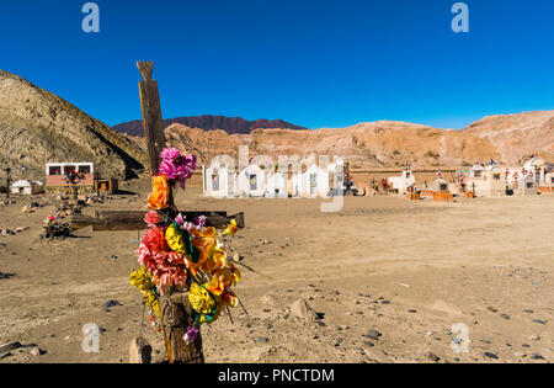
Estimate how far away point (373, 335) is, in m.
4.90
